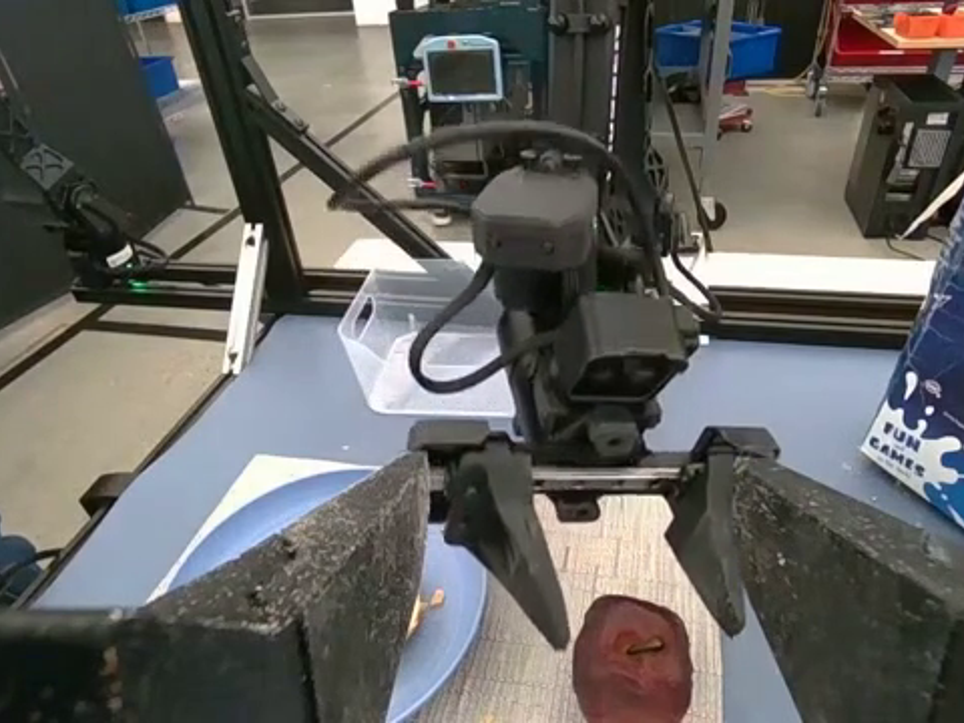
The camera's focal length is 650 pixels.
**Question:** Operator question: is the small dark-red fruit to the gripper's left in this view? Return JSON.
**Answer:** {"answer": false}

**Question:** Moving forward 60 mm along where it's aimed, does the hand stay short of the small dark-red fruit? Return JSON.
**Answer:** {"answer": true}

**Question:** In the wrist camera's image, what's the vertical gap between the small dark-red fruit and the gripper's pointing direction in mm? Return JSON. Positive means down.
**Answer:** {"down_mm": 174}

